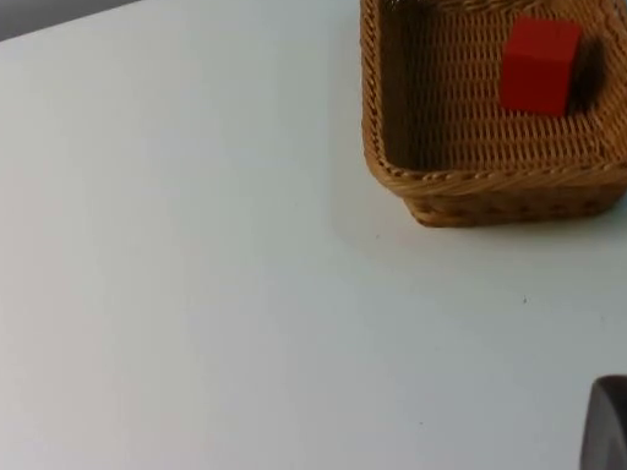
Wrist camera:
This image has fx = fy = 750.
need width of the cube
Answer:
2.0 inches
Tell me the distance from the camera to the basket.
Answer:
21.3 inches
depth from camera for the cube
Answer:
21.9 inches
